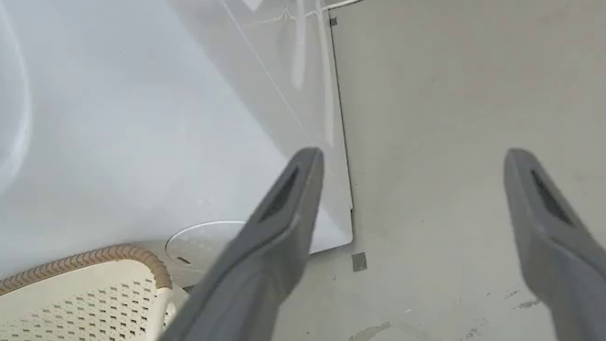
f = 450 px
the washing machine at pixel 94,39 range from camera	269 mm.
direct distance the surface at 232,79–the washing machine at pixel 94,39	76 mm.
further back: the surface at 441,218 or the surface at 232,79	The surface at 441,218.
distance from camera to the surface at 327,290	513 mm.
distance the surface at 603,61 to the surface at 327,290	461 mm.
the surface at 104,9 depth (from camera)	253 mm.
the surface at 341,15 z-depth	789 mm.
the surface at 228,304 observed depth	75 mm.
